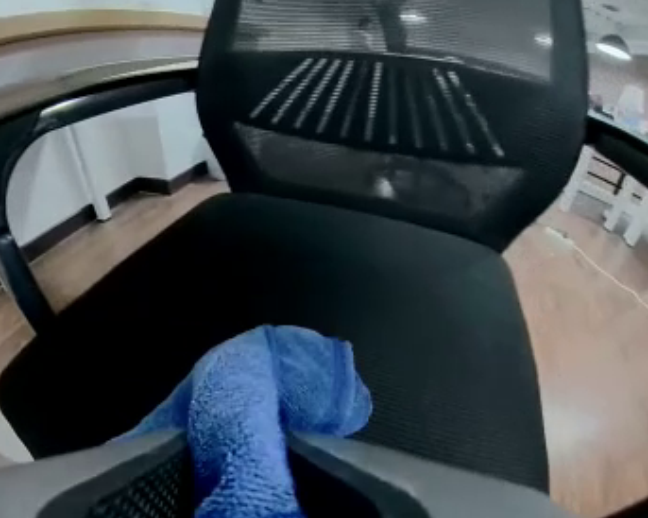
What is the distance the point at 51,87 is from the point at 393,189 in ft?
1.400

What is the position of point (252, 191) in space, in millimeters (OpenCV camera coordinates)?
(-119, -117, 475)

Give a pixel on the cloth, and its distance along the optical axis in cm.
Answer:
[257, 418], 8.1 cm

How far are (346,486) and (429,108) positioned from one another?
1.255 feet

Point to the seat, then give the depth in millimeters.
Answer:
[399, 305], 307 millimeters

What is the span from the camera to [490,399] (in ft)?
0.748

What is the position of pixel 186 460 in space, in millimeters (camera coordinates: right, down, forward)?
(-42, 67, 73)

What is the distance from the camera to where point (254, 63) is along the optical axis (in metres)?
0.346

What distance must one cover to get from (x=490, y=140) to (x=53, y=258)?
1514mm

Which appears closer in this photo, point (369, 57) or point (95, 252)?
point (369, 57)

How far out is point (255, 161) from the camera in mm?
429

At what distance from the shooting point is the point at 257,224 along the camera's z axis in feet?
1.331

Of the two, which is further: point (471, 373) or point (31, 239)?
point (31, 239)

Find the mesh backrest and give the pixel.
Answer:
(399, 59)

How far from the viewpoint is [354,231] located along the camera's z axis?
41.0 cm

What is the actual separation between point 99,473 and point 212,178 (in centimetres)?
189.0

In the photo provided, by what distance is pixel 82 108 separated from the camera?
0.208 metres

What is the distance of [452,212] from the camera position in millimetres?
404

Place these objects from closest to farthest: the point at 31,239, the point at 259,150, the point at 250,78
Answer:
the point at 250,78, the point at 259,150, the point at 31,239

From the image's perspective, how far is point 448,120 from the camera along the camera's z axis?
1.092 ft
